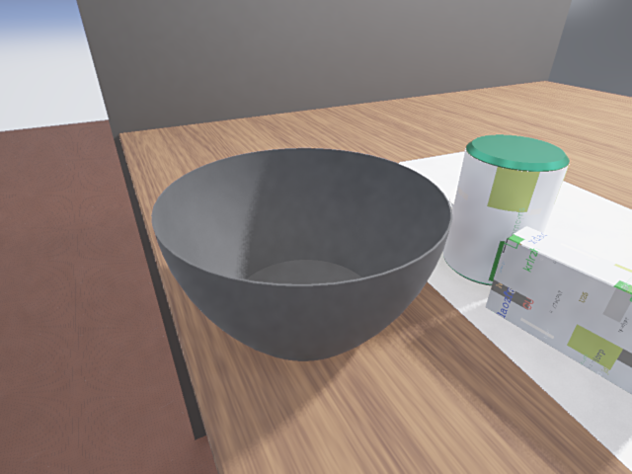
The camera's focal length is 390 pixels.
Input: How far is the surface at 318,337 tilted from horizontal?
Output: ~70 deg
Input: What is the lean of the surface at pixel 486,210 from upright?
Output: ~0 deg
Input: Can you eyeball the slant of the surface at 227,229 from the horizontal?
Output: ~64 deg
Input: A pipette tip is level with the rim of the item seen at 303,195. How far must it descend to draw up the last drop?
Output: ~9.2 centimeters
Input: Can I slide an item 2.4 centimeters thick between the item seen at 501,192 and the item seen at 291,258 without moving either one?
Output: yes
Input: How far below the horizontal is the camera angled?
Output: ~32 deg
